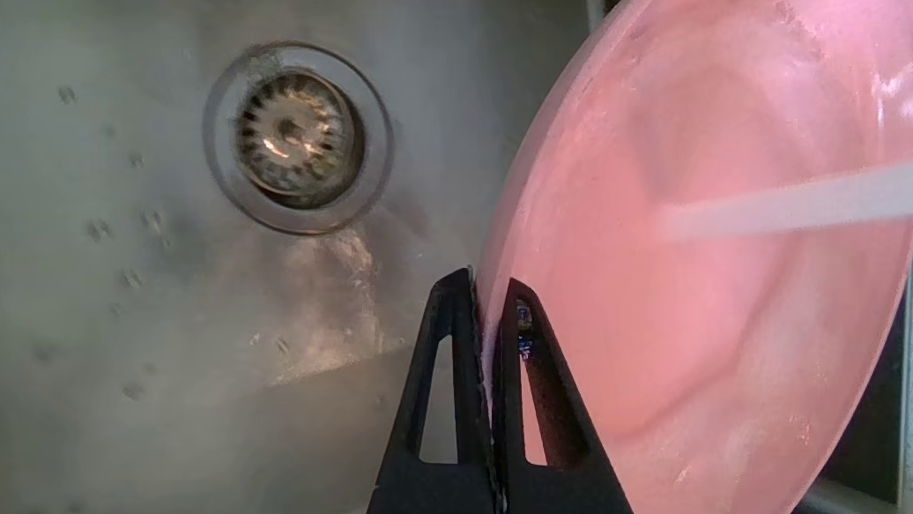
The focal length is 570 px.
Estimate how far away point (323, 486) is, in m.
0.400
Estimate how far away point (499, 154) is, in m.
0.409
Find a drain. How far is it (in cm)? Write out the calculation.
Position in the image: (267, 156)
Edges: (233, 201), (360, 75)
Apparent size = sqrt((360 - 233)^2 + (201 - 75)^2) = 179 px
Real size ≈ 11.5 cm
Distance from the camera = focal length * real size / apparent size = 570 * 11.5 / 179 = 36.6 cm
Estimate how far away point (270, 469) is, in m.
0.385
